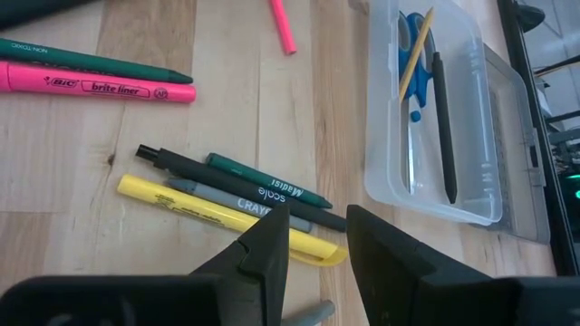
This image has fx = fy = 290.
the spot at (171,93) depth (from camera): 15.2 cm.
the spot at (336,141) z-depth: 22.0 cm.
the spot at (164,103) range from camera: 15.7 cm.
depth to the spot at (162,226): 14.4 cm.
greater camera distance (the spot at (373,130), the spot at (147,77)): The spot at (373,130).
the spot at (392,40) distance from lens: 22.4 cm.
